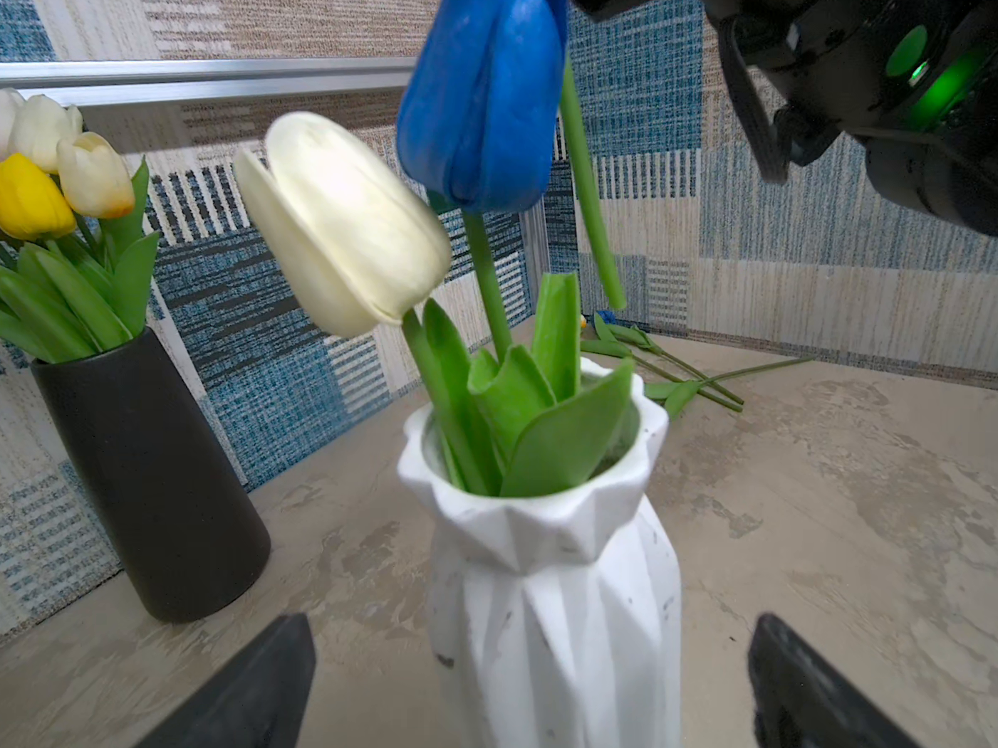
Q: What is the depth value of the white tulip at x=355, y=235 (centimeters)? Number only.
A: 9.3
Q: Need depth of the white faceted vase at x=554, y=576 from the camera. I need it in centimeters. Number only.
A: 11.5
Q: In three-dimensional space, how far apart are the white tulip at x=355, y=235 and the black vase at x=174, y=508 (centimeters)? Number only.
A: 37.4
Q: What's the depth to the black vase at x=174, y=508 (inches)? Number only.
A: 14.2
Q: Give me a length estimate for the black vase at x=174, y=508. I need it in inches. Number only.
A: 8.2
